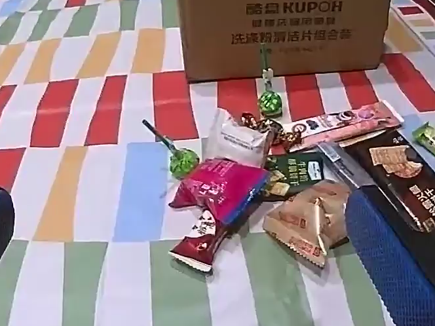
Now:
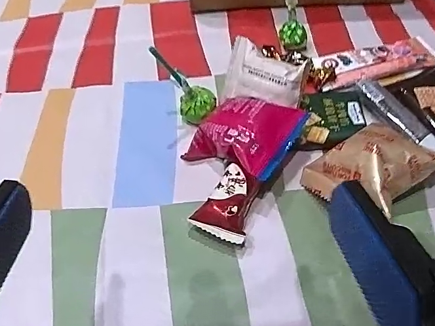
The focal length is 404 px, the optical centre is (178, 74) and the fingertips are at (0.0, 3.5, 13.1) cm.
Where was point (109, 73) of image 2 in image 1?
[116, 134]
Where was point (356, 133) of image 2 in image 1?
[308, 188]
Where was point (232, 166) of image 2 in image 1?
[205, 212]
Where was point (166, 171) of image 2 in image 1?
[156, 215]
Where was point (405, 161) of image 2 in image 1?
[342, 212]
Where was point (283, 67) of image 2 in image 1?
[250, 135]
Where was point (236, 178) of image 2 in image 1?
[208, 221]
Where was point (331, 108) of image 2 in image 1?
[293, 167]
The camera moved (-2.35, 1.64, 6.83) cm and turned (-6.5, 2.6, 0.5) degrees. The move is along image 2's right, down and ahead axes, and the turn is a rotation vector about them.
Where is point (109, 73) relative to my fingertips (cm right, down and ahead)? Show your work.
In image 1: (116, 134)
Lens distortion: too large to triangulate
Depth: about 32.5 cm
Right of the camera = (x - centre x) * depth / focal length = (109 - 178) * 32.5 / 404 = -5.6 cm
Down from the camera = (y - centre y) * depth / focal length = (73 - 74) * 32.5 / 404 = -0.1 cm
From the fingertips = (right, down, depth) - fingertips = (-5.6, -0.1, 32.5) - (0.0, 3.5, 13.1) = (-5.6, -3.6, 19.4) cm
Would closing now pinch that exact spot? no
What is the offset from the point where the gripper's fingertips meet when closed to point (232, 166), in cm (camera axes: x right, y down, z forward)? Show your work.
In image 1: (205, 212)
Lens distortion: small
With the camera's turn undone = (205, 212) rotated by (6.5, -2.6, -0.5) degrees = (187, 162)
Shift in x = 187 - 232 = -45 px
Pixels from centre = 187 - 178 = 9 px
Depth = (focal length * move right - pixels from centre * move ahead) / shift = (404 * (-2.35) - 9 * 6.83) / (-45) = (-949.4 - 61.47) / (-45) = -1010.87 / (-45) = 22.5 cm
Right of the camera = (x - centre x) * depth / focal length = (232 - 178) * 22.5 / 404 = 3.0 cm
Down from the camera = (y - centre y) * depth / focal length = (166 - 74) * 22.5 / 404 = 5.1 cm
From the fingertips = (right, down, depth) - fingertips = (3.0, 5.1, 22.5) - (0.0, 3.5, 13.1) = (3.0, 1.6, 9.4) cm
Would closing now pinch that exact spot? no
